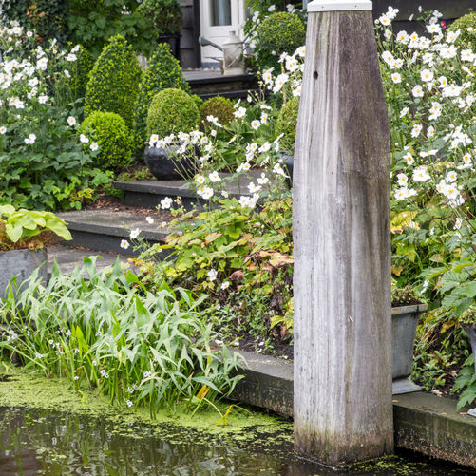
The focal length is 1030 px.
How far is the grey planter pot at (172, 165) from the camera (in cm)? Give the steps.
Edges: (144, 159), (195, 169)
Physical size ~ 34.4 cm
Size in pixels = sqrt((195 - 144)**2 + (169 - 159)**2) = 52 px
Distance from the camera = focal length * physical size / size in pixels = 1030 * 34.4 / 52 = 681.4 cm
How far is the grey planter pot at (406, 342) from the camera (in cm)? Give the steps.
Edges: (409, 305), (409, 376)
Physical size ~ 24.9 cm
Size in pixels = 376 - 305 = 71 px
Distance from the camera = focal length * physical size / size in pixels = 1030 * 24.9 / 71 = 361.2 cm
